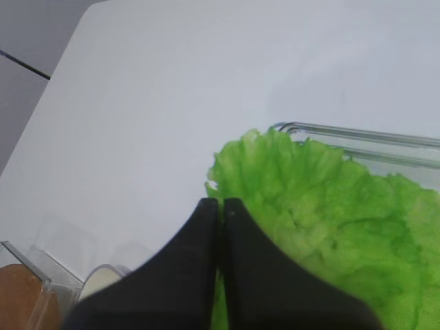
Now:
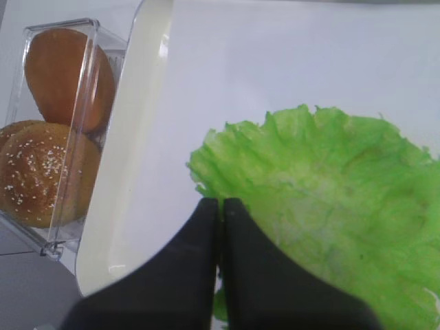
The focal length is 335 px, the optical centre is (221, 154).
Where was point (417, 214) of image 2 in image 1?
out of view
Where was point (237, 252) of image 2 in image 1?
on the gripper
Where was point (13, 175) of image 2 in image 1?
out of view
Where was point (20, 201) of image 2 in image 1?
out of view
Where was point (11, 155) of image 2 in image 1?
out of view
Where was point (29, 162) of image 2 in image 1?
out of view
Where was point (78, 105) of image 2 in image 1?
out of view
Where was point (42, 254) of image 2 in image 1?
out of view
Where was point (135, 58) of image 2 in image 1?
hidden
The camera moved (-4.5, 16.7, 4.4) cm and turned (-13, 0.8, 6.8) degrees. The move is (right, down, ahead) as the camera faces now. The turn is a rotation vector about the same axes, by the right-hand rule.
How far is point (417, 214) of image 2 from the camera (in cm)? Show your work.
Match in image 1: out of view, so can't triangulate
Estimated depth ≈ 14.1 cm
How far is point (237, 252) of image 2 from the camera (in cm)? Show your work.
Match in image 1: it moves with the camera, so can't triangulate
Estimated depth ≈ 8.0 cm
